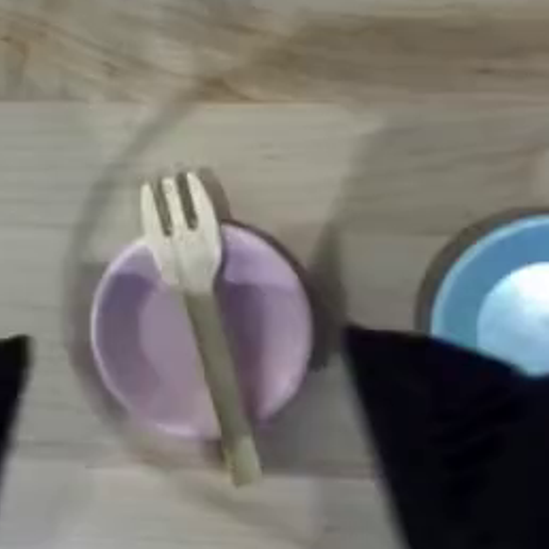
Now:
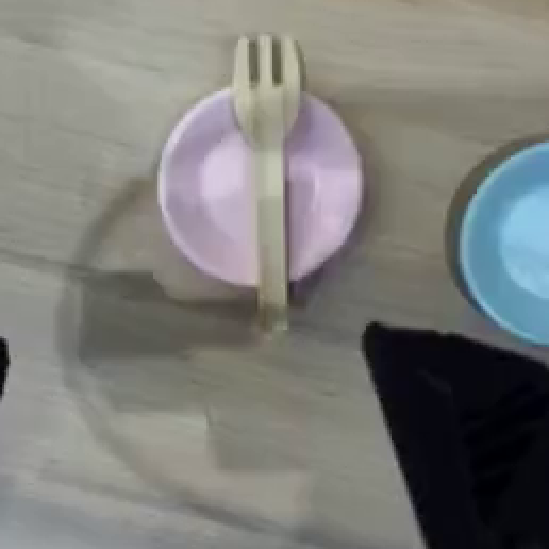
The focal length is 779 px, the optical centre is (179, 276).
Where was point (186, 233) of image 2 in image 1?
[133, 395]
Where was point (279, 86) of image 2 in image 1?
[195, 223]
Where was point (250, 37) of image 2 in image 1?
[153, 181]
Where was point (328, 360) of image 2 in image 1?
[318, 496]
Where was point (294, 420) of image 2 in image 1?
out of view
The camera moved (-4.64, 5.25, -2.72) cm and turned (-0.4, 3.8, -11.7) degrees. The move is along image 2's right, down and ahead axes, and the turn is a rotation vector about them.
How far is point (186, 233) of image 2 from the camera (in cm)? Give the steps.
Match in image 1: (133, 395)
Lens distortion: small
Corrected for the turn = (133, 395) rotated by (0.4, -3.8, 11.7) degrees = (58, 373)
Shift in y = 373 − 233 = 140 px
Pixels from centre = 373 − 276 = 97 px
Depth = (focal length × move down − pixels from centre × move ahead) ÷ shift = (779 × 5.25 − 97 × (-2.72)) ÷ 140 = (4089.75 − (-263.84)) ÷ 140 = 4353.59 ÷ 140 = 31.1 cm
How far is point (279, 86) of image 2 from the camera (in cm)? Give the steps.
Match in image 1: (195, 223)
Lens distortion: small
Corrected for the turn = (195, 223) rotated by (0.4, -3.8, 11.7) degrees = (155, 217)
Shift in y = 217 − 86 = 131 px
Pixels from centre = 217 − 276 = -59 px
Depth = (focal length × move down − pixels from centre × move ahead) ÷ shift = (779 × 5.25 − (-59) × (-2.72)) ÷ 131 = (4089.75 − 160.48) ÷ 131 = 3929.27 ÷ 131 = 30.0 cm
